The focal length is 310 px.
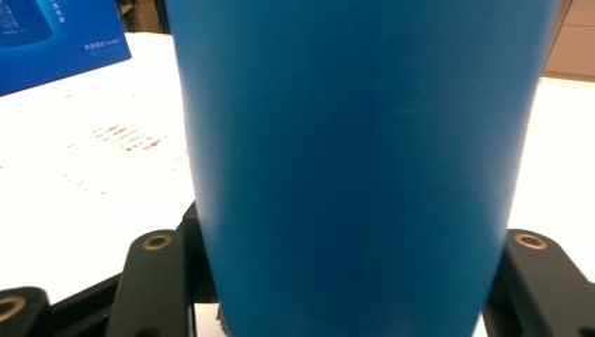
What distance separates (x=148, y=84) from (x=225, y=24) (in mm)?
359

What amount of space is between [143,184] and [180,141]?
5.4cm

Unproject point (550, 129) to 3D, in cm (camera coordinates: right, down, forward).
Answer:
(18.4, -2.8, 21.9)

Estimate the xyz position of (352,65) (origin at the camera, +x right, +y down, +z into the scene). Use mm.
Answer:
(7, -12, 37)

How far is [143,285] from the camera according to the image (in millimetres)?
61

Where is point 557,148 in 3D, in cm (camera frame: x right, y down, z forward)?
(17.1, -1.3, 19.8)

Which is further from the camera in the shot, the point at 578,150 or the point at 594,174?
the point at 578,150

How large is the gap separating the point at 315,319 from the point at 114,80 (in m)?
0.41

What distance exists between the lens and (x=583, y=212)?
0.15 metres

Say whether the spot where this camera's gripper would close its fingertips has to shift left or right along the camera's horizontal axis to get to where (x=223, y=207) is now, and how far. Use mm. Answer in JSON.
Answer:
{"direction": "left", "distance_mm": 22}

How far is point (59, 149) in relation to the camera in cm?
23.2

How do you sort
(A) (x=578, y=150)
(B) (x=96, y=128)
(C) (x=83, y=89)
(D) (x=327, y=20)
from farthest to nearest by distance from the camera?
(C) (x=83, y=89)
(B) (x=96, y=128)
(A) (x=578, y=150)
(D) (x=327, y=20)

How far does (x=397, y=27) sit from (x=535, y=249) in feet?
0.22

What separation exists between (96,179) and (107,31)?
0.32 m

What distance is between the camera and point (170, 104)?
11.62 inches

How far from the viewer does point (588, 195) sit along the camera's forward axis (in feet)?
0.53

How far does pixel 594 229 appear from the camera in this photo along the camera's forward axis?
14.2 centimetres

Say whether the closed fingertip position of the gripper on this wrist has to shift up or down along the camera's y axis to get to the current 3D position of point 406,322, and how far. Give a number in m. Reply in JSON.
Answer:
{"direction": "down", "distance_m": 0.021}

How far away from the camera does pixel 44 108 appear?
0.30m

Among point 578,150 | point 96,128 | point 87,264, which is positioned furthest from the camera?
point 96,128

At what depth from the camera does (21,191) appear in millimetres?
189

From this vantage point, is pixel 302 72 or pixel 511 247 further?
pixel 511 247

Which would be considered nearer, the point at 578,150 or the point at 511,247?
the point at 511,247

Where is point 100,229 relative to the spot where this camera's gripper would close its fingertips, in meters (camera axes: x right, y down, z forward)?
(-0.112, 0.026, 0.046)

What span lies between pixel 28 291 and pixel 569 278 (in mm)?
110

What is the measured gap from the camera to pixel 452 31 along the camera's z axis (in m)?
0.04

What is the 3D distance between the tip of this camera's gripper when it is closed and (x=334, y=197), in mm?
68
